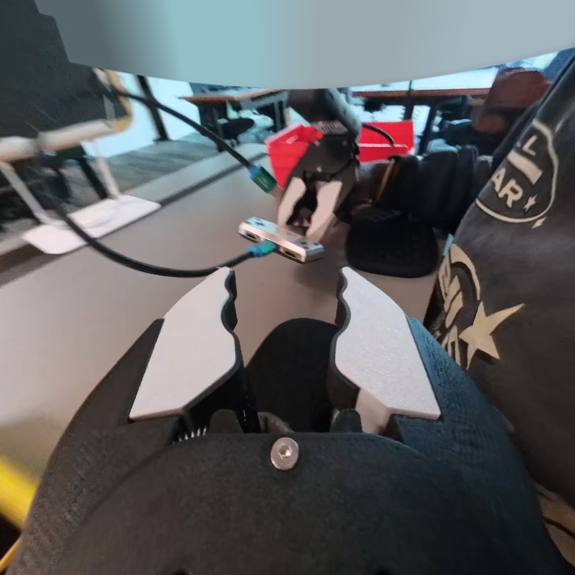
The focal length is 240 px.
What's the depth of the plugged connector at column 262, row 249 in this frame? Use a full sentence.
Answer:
The camera sees the plugged connector at column 262, row 249 at a depth of 24.6 cm.
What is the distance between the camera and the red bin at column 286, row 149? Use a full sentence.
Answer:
Along the camera's viewing axis, the red bin at column 286, row 149 is 50.2 cm out.
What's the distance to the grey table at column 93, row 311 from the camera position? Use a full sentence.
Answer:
The range from the camera to the grey table at column 93, row 311 is 32.3 cm.
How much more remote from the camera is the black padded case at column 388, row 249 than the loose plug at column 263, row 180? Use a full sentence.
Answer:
Subtracting the depth of the loose plug at column 263, row 180 from that of the black padded case at column 388, row 249 gives 9.5 cm.
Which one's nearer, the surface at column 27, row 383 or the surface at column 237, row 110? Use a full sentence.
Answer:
Of the surface at column 27, row 383 and the surface at column 237, row 110, the shallower in depth is the surface at column 27, row 383.
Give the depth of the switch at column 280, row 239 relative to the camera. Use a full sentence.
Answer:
Looking through the camera, the switch at column 280, row 239 is about 25.8 cm away.
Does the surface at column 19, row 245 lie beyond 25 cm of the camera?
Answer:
Yes
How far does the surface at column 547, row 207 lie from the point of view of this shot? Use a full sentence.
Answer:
The scene depth at the surface at column 547, row 207 is 15.0 cm.
